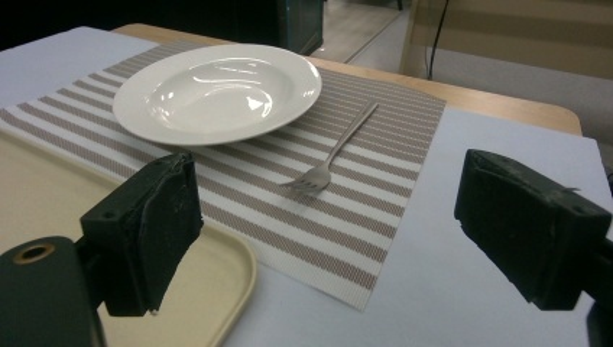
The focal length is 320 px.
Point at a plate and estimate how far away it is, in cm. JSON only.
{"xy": [221, 93], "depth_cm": 37.5}
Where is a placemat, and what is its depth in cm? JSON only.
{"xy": [320, 234], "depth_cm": 23.3}
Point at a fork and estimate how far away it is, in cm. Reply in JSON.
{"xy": [311, 182], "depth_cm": 27.2}
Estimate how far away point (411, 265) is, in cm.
21.4
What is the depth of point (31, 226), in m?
0.238
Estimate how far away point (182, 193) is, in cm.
8.8
